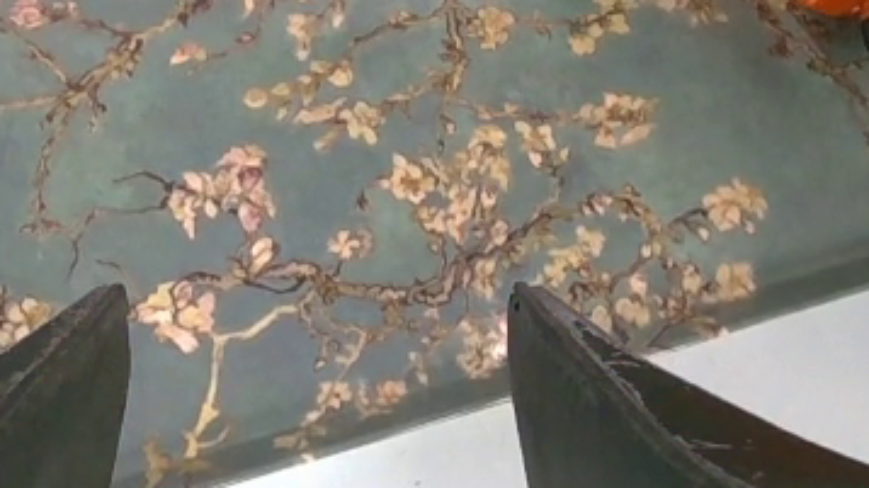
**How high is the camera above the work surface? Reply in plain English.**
The camera is at 323 millimeters.

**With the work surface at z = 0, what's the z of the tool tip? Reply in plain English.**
The drop is 176 millimeters.

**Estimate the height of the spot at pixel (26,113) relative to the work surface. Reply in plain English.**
Its height is 0 millimeters.

